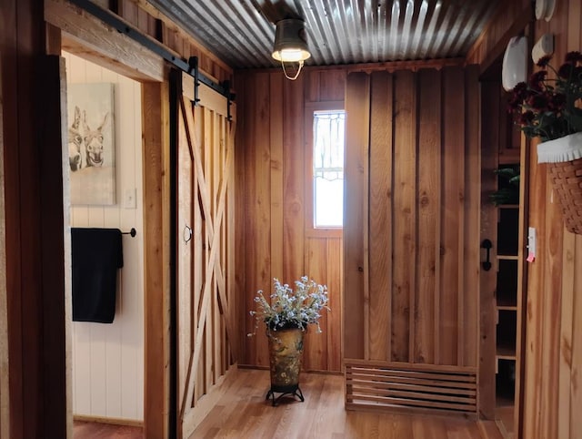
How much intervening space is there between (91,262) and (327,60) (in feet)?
7.41

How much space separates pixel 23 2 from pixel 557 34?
1.89m

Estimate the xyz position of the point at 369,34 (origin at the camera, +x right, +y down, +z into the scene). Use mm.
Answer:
(513, -1207, 3023)

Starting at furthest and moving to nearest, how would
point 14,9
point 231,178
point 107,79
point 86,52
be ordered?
1. point 231,178
2. point 107,79
3. point 86,52
4. point 14,9

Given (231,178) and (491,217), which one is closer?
(491,217)

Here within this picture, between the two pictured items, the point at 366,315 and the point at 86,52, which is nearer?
the point at 86,52

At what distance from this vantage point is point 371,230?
3.07m

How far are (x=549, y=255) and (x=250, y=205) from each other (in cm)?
253

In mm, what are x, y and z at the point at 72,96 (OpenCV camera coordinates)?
(-1365, -764, 2895)

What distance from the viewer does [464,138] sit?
295 cm

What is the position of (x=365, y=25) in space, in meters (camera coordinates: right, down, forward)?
(0.46, -1.20, 2.86)

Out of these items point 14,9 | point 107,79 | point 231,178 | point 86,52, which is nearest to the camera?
point 14,9

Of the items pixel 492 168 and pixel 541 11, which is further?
pixel 492 168

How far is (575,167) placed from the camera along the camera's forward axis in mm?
1184

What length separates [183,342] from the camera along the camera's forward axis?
9.09 ft

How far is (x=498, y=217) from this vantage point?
125 inches

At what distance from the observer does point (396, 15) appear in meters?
2.70

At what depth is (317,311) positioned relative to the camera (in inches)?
131

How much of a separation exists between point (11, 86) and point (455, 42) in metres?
2.74

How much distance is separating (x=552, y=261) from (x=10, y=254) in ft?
6.33

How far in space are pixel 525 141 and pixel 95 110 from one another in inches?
95.3

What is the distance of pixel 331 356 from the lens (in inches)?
150

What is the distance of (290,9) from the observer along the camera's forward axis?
2547 millimetres
